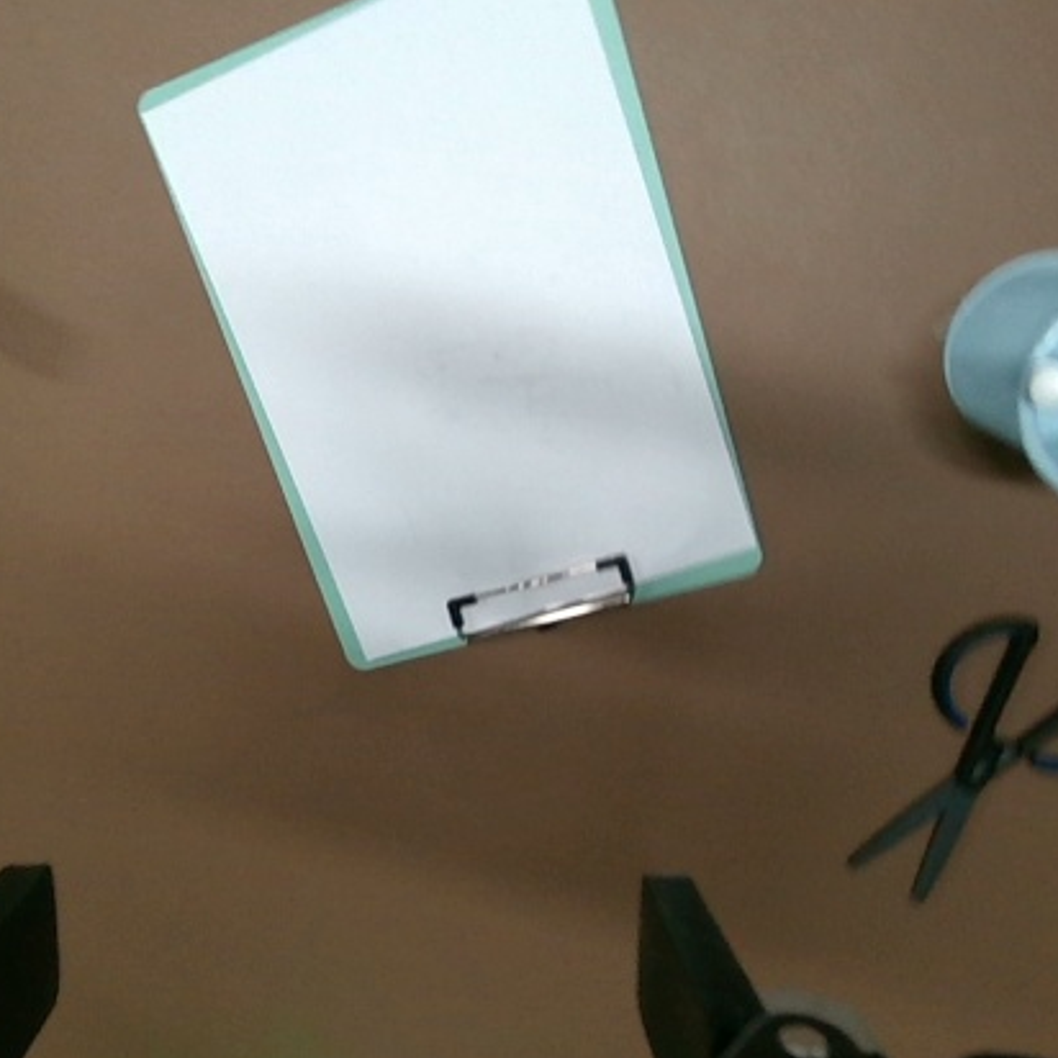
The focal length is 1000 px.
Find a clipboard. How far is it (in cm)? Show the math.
Pixel: (419, 191)
Opposite edges: (235, 357), (676, 237)
Size in the image = √((676 - 235)² + (357 - 237)²) = 457 px
Real size ≈ 22.1 cm
Depth = focal length · real size / size in the image = 1000 · 22.1 / 457 = 48.4 cm
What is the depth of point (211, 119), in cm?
47.1
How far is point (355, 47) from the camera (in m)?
0.45
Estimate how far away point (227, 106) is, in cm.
46.8
